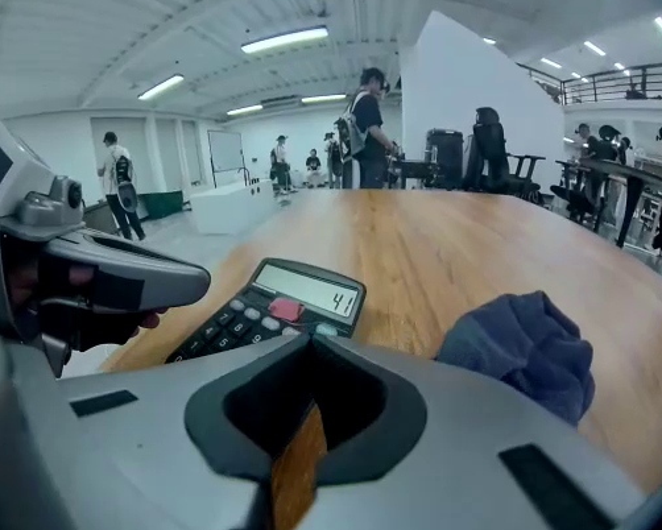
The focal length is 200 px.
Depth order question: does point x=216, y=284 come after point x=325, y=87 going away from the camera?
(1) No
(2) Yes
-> (1)
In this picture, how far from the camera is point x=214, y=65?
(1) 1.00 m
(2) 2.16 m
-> (2)
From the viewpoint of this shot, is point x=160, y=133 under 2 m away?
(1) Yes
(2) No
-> (2)
